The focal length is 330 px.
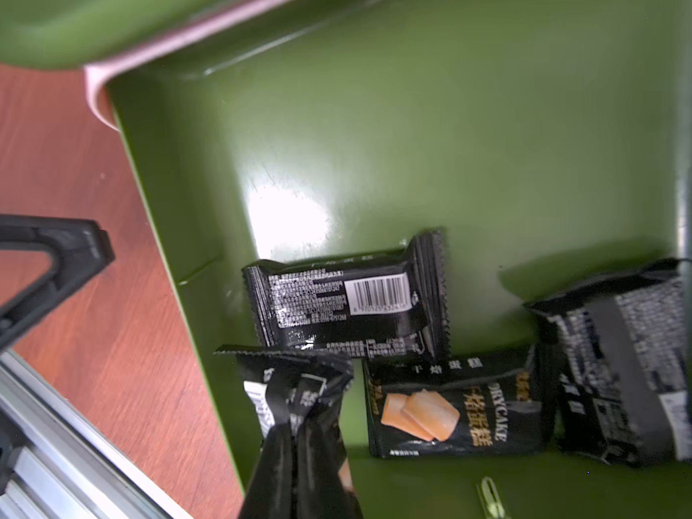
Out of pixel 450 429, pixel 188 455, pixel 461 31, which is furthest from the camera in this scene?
pixel 188 455

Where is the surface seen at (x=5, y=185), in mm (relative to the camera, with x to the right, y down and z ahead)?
(-318, -64, 266)

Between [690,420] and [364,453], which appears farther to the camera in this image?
[364,453]

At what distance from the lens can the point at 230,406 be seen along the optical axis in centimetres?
13.4

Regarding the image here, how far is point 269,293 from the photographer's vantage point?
0.145 meters

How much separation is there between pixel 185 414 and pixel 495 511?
0.191 meters

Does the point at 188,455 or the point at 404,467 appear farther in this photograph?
the point at 188,455

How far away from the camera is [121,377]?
0.764 ft

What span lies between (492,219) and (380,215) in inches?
1.74

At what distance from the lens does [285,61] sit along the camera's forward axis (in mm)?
128

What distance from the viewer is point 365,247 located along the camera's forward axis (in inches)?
5.80

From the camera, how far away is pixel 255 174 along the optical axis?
14.1 cm

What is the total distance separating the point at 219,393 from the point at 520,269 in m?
0.131

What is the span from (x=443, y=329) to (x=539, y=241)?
0.163 feet

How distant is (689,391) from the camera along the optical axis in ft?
0.441

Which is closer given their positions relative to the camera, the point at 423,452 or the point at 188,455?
the point at 423,452

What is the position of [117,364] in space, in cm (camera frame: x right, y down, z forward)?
(-17.6, 7.6, 23.4)

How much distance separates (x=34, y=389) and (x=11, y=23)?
0.324m

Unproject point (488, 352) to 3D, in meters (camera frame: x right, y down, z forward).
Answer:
(0.060, 0.037, 0.153)

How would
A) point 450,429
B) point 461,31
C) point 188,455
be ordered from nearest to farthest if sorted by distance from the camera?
point 461,31
point 450,429
point 188,455

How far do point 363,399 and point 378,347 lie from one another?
39mm

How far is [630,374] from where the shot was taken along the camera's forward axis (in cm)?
13.6

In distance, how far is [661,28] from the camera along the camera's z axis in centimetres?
12.3
